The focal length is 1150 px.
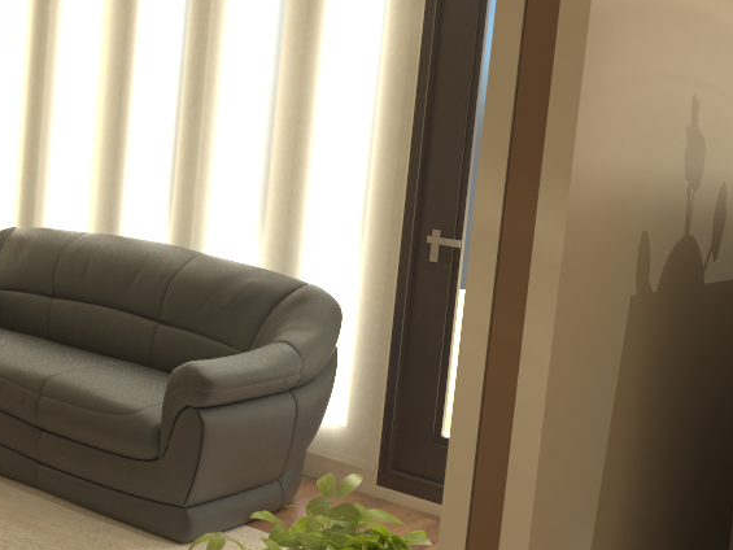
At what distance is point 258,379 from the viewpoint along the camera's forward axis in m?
4.16

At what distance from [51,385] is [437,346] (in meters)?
1.53

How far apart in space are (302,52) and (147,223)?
1.20 metres

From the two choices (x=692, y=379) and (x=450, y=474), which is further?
(x=692, y=379)

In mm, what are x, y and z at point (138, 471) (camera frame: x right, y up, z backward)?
(-822, -707, -4146)

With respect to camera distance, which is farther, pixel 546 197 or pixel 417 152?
pixel 417 152

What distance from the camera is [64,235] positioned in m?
5.41

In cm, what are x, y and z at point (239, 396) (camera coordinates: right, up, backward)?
(-45, -43, -410)

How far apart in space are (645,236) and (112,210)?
14.8 ft

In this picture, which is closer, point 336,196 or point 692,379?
point 692,379

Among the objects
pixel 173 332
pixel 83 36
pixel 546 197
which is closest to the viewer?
pixel 546 197

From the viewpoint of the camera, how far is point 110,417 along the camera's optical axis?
13.8 ft

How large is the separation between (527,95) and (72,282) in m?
4.24

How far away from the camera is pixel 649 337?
1.47m

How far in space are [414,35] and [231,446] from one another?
179cm

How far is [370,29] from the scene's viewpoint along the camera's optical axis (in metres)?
4.73

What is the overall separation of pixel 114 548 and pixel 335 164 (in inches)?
71.8

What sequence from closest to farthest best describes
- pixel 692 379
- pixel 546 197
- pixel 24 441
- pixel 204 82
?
pixel 546 197
pixel 692 379
pixel 24 441
pixel 204 82

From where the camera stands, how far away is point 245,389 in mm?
4117

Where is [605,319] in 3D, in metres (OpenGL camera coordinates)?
(0.28, -0.05, -1.34)

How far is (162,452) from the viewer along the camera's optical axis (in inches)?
161

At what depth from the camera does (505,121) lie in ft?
4.07

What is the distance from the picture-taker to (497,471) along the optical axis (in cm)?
127
